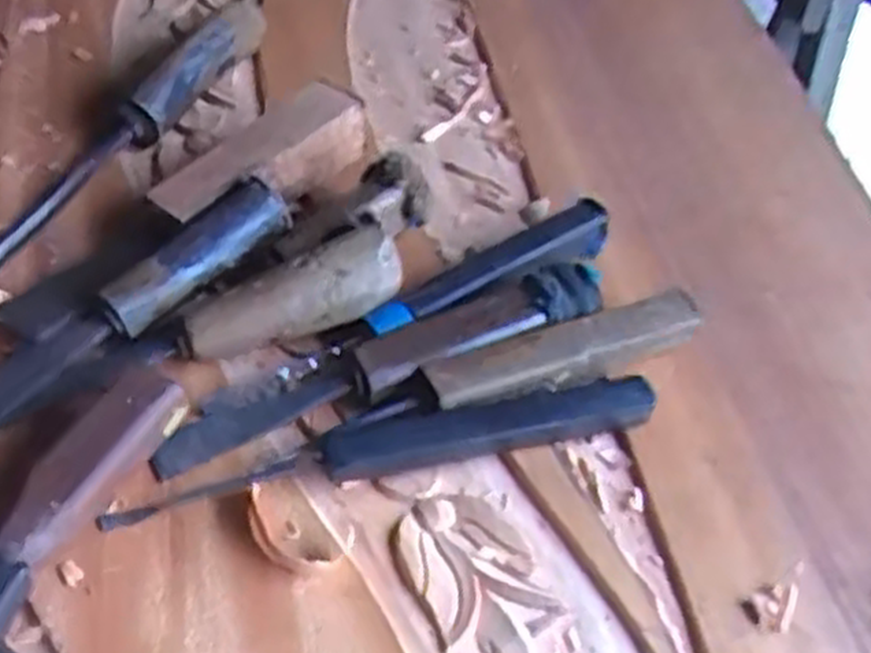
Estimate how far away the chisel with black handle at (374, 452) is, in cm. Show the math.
Edges: (98, 519), (653, 406)
Real span ≈ 24.7 cm
Apparent span = √((653 − 98)² + (519 − 406)²) = 566 px
Focal length ≈ 1010 px
Depth = focal length × real span ÷ apparent span = 1010 × 24.7 ÷ 566 = 44.1 cm
